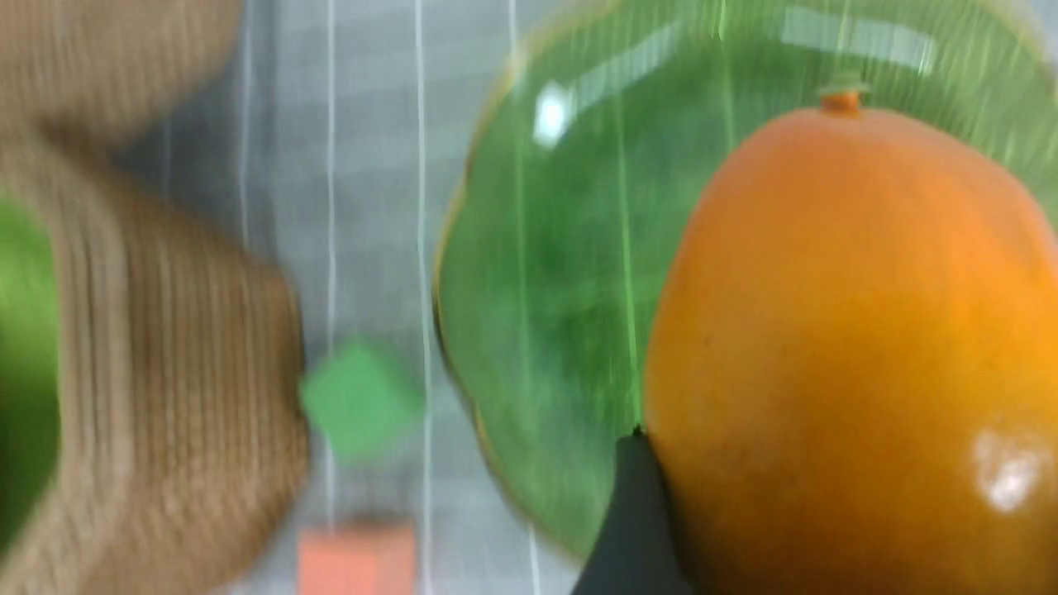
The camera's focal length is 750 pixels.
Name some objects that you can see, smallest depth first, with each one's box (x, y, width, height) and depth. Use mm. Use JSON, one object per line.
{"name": "brown woven basket", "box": [0, 135, 307, 460], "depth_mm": 272}
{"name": "brown woven basket", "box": [0, 0, 242, 146], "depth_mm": 304}
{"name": "green object", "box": [302, 342, 122, 120], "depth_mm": 313}
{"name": "green object", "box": [435, 0, 623, 556], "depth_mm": 333}
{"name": "green object", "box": [0, 190, 60, 365], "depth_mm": 382}

